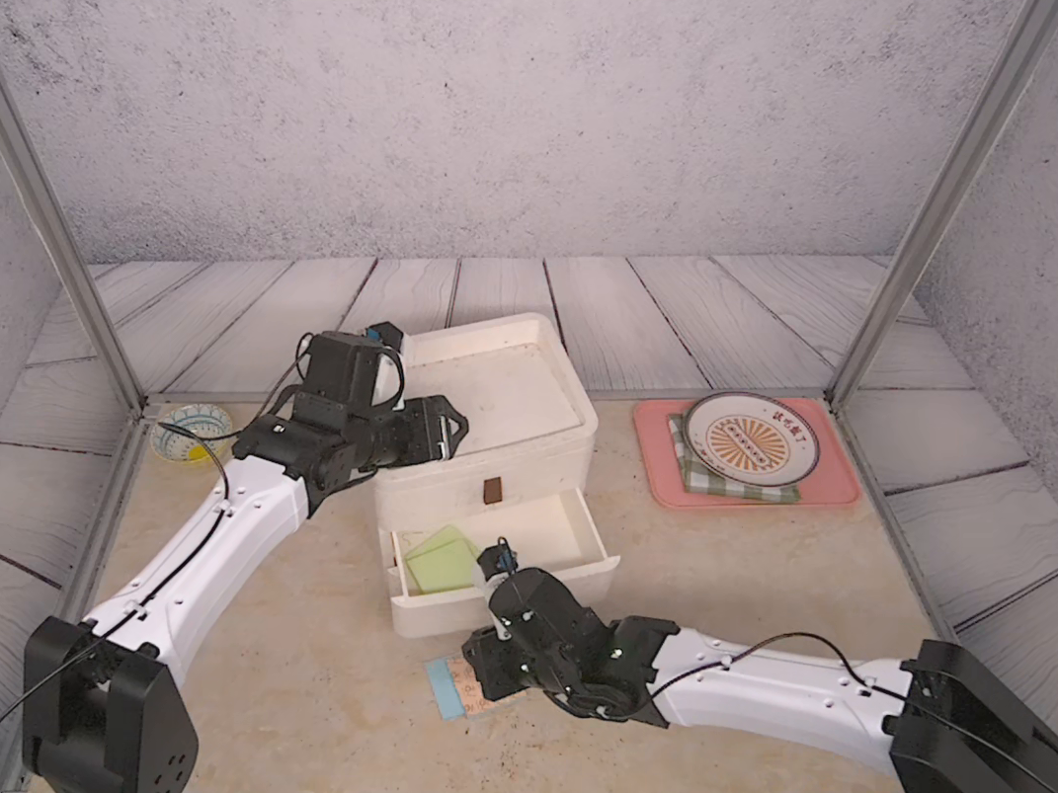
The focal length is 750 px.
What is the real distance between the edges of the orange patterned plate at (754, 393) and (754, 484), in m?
0.166
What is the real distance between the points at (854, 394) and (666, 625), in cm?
83.7
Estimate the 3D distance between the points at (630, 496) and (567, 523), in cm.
18.1
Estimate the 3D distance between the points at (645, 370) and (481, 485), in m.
0.518
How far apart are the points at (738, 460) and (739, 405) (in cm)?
10.9
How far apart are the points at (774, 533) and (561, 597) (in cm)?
55.7
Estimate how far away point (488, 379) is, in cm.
93.5
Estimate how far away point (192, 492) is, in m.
1.121
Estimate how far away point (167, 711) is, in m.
0.458
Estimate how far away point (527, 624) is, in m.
0.635
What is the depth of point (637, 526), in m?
1.077
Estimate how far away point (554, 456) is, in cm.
85.3
